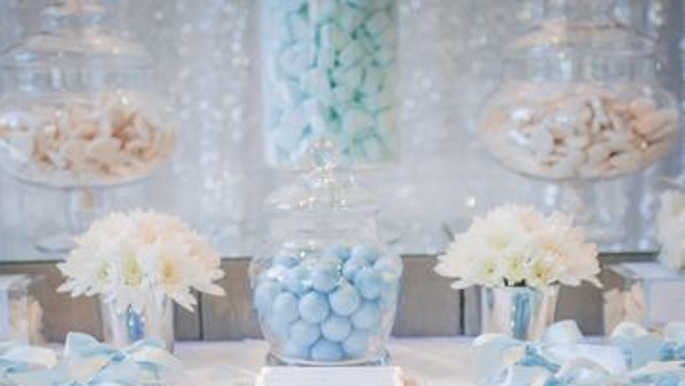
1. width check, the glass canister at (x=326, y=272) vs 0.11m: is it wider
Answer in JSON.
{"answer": true}
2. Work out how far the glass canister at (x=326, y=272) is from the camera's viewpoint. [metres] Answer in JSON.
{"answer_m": 1.65}
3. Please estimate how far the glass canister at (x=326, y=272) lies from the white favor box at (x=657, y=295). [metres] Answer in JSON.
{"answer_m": 0.39}
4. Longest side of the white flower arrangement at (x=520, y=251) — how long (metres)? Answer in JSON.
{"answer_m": 0.16}
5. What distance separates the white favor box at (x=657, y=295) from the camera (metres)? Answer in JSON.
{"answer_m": 1.80}
